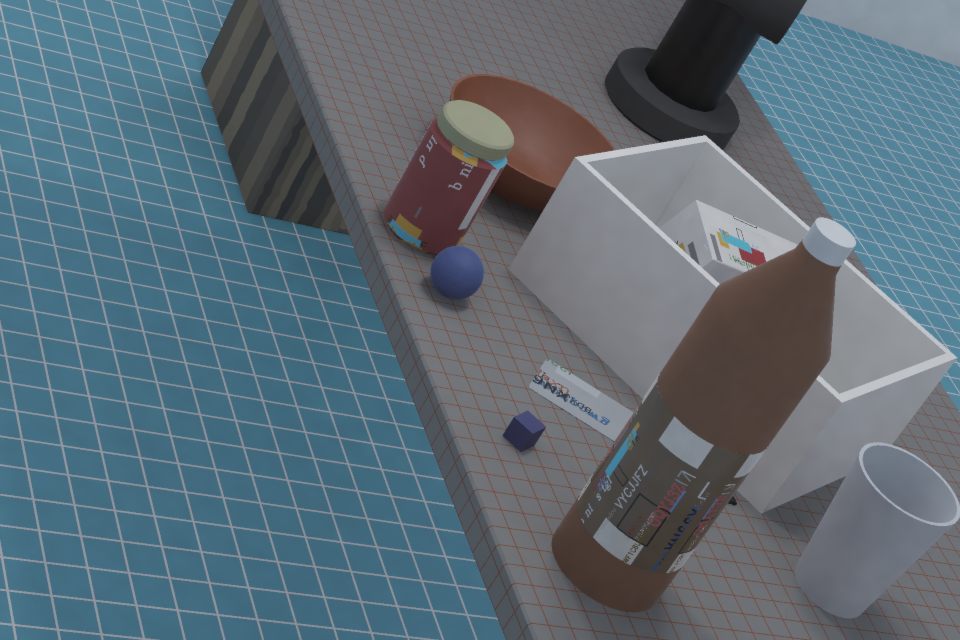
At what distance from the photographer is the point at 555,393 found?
1668mm

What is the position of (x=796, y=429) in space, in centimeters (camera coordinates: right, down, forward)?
(24.4, 8.4, 164.0)

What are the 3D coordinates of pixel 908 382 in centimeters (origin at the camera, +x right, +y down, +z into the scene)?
(34.4, 5.0, 171.1)

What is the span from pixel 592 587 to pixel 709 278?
1.011 feet

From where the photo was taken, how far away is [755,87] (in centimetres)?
426.7

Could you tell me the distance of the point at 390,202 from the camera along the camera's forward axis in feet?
5.72

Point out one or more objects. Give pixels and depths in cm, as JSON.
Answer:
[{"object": "cup", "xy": [875, 529], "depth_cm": 155.5}, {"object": "block", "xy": [524, 431], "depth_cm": 157.6}]

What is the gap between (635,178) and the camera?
1.82 m

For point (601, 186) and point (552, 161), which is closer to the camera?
point (601, 186)

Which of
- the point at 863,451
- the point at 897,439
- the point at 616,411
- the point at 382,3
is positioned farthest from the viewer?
the point at 382,3

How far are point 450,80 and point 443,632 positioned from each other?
2.499 feet

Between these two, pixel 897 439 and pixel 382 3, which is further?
pixel 382 3

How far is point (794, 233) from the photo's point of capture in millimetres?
1835

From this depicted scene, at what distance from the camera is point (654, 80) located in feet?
7.02

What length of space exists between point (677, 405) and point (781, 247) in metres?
0.41

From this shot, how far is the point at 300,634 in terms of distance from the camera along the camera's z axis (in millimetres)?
2377

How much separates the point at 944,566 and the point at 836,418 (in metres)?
0.20

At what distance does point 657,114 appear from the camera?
6.932 ft
